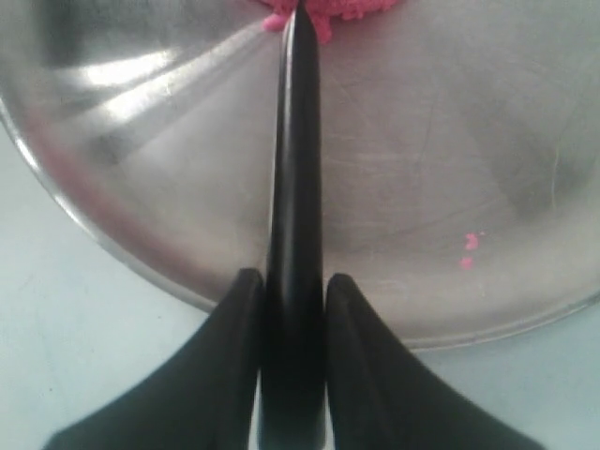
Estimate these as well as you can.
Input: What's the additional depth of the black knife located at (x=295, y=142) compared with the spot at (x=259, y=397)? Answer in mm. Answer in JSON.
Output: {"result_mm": 58}
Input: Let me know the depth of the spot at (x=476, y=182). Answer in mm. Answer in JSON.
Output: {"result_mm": 144}
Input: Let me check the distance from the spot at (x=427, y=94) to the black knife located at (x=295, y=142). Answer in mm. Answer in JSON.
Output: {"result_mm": 51}
